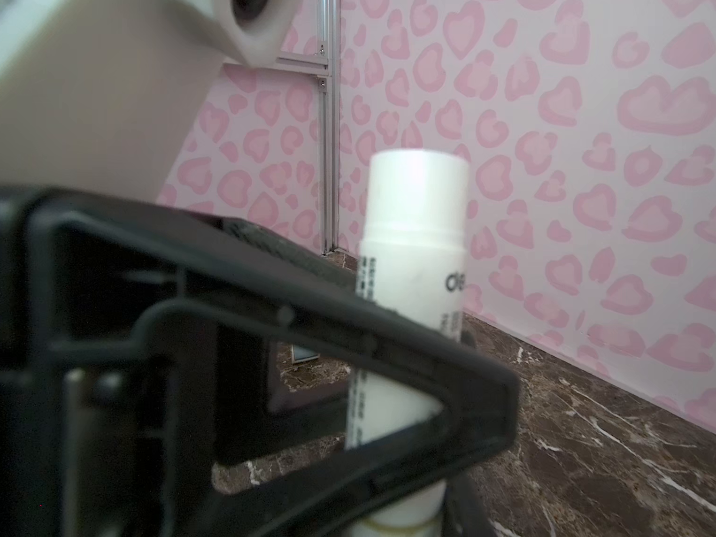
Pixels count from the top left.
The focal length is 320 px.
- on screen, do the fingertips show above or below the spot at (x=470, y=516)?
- above
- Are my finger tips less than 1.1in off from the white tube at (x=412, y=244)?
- no
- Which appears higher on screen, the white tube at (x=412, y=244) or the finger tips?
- the white tube at (x=412, y=244)
